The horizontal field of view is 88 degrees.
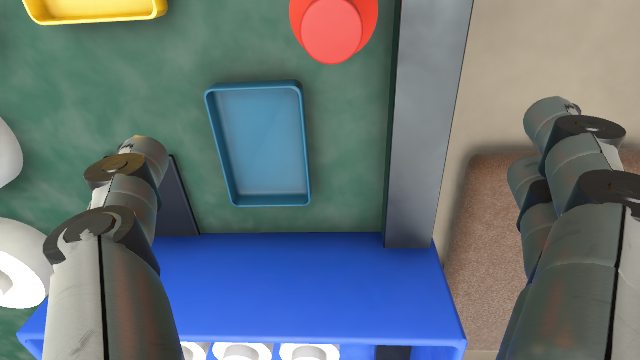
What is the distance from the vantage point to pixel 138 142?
0.123 m

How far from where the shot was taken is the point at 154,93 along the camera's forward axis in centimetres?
36.5

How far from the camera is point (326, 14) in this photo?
14.0 centimetres

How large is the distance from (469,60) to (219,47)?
0.909m

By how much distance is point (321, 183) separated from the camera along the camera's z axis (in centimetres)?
42.0

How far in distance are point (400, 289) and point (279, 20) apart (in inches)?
12.26

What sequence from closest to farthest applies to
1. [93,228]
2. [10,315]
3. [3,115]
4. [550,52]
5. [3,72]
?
1. [93,228]
2. [3,72]
3. [3,115]
4. [10,315]
5. [550,52]

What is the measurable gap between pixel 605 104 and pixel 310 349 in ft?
3.935

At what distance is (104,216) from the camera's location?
0.271ft

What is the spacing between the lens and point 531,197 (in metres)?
0.105

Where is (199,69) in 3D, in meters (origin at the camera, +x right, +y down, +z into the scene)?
(-0.127, -0.116, 0.348)

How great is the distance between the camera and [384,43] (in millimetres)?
325

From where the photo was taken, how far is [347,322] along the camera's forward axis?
0.344m

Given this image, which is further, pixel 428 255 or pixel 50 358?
pixel 428 255

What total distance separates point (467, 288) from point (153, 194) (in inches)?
60.61

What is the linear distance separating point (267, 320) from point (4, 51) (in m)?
0.395

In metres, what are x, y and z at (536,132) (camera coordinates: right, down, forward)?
(0.069, -0.015, 0.106)

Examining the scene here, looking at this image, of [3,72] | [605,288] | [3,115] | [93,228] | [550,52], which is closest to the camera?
[605,288]

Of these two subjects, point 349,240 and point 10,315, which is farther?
point 10,315

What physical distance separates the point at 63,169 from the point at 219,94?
0.247m

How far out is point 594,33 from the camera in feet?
3.133

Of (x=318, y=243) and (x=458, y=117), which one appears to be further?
(x=458, y=117)

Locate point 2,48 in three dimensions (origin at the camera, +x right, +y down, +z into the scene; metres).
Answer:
(-0.331, -0.137, 0.346)
